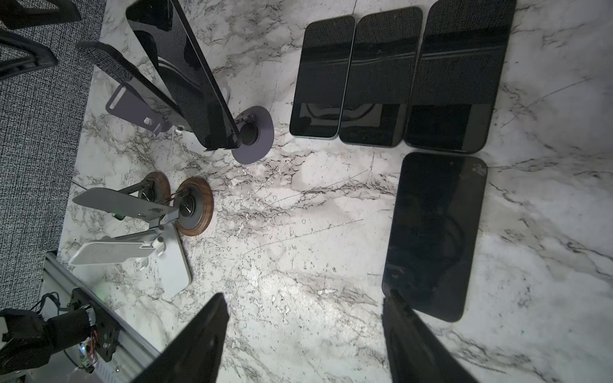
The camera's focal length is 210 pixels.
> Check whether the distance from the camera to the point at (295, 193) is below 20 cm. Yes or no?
No
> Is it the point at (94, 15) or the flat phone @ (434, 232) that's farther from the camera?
The point at (94, 15)
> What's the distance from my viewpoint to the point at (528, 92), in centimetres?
19.6 cm
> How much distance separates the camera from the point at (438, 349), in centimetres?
6.3 cm
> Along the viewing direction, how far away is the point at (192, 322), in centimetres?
7.7 cm
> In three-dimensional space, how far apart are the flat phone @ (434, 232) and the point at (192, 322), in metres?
0.219 m
